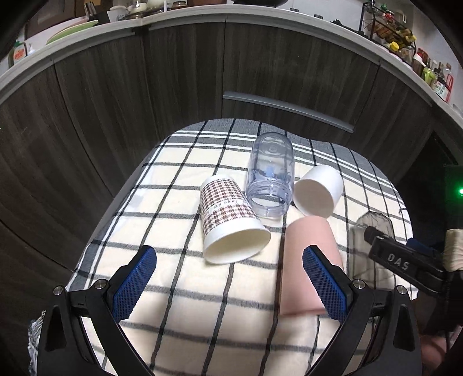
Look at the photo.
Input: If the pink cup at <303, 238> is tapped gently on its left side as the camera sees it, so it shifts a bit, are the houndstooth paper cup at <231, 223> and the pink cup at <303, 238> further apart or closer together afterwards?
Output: Further apart
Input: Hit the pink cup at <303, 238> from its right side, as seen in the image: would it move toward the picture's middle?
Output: Yes
